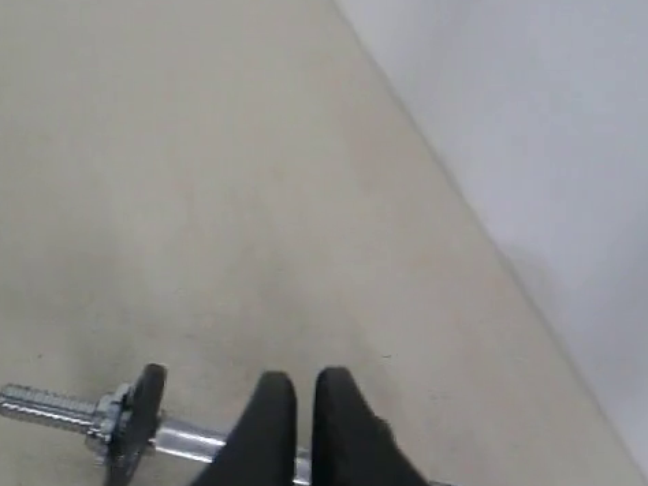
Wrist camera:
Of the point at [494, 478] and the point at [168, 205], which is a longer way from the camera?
the point at [168, 205]
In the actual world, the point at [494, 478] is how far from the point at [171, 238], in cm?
36.7 cm
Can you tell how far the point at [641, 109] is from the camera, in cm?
53.8 cm
